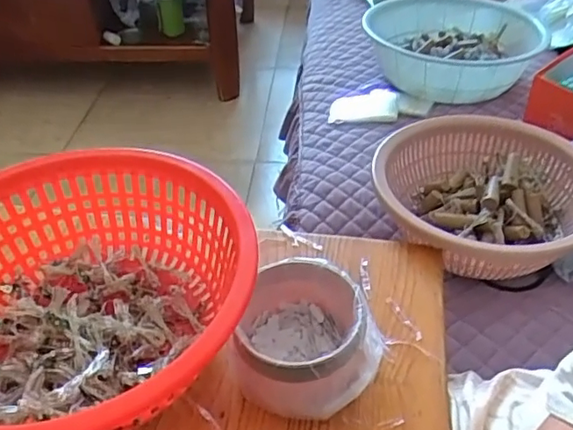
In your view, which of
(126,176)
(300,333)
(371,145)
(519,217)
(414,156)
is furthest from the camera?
(371,145)

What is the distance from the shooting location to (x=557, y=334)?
0.643m

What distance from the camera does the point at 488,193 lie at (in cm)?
73.7

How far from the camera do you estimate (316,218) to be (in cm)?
84.4

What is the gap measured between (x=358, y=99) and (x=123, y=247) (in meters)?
0.529

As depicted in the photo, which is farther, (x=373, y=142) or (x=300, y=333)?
(x=373, y=142)

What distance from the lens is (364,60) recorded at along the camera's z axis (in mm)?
1123

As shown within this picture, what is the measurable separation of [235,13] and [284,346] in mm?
1551

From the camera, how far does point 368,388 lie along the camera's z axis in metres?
0.518

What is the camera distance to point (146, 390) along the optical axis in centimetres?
40.1

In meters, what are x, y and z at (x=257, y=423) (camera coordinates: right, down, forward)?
(-0.026, 0.185, 0.506)

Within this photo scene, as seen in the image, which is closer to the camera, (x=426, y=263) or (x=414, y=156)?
(x=426, y=263)

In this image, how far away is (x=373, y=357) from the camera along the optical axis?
52.2 cm

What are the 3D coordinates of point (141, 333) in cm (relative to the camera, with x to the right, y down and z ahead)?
(-13.4, 10.9, 53.0)

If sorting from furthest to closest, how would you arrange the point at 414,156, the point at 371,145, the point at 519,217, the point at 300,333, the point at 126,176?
the point at 371,145 → the point at 414,156 → the point at 519,217 → the point at 126,176 → the point at 300,333

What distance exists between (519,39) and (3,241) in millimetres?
943

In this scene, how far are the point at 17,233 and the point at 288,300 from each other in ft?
0.978

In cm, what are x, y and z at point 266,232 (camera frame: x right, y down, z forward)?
(-2.3, 2.1, 66.1)

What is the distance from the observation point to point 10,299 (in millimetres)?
587

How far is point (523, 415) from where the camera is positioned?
19.36 inches

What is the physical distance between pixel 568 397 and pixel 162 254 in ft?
1.405

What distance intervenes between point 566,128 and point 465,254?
356 mm

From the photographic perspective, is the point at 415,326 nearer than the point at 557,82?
Yes
